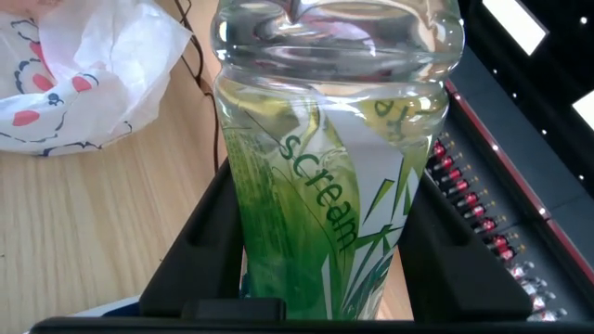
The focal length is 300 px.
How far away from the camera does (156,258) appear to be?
19.6cm

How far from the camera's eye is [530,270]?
1756 mm

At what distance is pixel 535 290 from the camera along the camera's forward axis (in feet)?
5.639

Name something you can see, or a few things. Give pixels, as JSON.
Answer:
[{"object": "green-label bottle", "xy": [319, 186]}]
